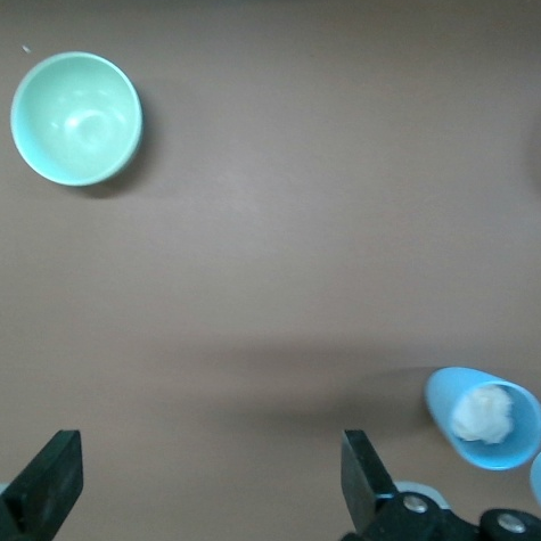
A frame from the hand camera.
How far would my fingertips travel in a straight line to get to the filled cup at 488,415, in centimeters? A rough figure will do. 37 centimeters.
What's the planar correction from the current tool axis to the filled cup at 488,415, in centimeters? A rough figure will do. 25 centimeters to the right, 10 centimeters down.
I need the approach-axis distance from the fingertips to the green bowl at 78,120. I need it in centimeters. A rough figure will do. 34 centimeters.
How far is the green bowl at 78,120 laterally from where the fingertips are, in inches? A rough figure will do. 7 inches to the left.
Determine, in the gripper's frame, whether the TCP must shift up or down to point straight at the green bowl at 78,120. Up.
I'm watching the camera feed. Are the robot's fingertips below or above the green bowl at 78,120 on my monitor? Below.
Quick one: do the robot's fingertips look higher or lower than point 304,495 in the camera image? Higher.
